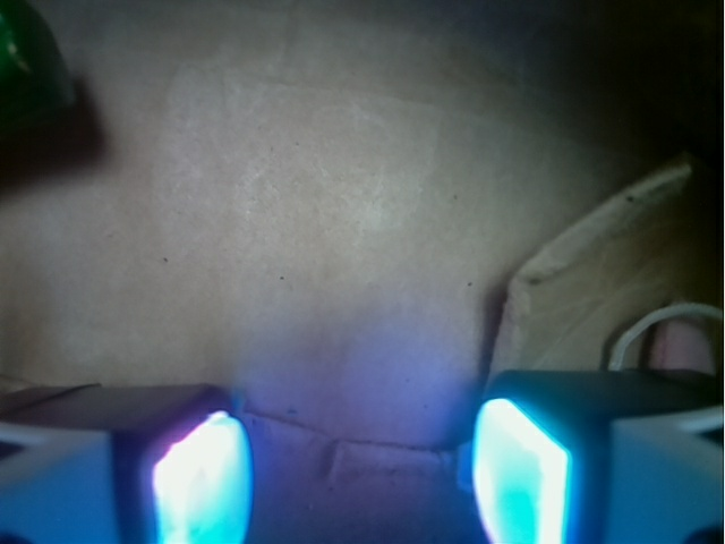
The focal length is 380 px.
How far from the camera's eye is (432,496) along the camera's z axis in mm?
70

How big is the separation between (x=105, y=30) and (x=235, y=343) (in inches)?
2.49

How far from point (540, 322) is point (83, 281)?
0.08 m

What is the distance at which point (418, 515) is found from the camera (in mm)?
69

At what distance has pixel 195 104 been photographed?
0.07 metres

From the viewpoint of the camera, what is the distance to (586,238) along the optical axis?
68 millimetres

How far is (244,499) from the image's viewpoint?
0.213ft

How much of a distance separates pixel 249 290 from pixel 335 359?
0.02 metres

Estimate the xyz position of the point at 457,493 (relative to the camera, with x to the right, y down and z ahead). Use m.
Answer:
(0.022, 0.042, 0.070)

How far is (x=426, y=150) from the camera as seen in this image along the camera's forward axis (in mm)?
71

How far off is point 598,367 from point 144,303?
0.281ft

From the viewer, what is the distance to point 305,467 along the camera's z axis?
6.7 centimetres

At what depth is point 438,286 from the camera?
0.07 m

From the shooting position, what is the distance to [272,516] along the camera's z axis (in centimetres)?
6.6

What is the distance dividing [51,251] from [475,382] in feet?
0.27

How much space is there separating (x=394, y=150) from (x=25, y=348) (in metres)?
0.08

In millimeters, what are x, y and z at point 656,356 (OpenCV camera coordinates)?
(59, 15, 66)

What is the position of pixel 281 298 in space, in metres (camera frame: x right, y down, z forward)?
(-0.012, 0.004, 0.068)
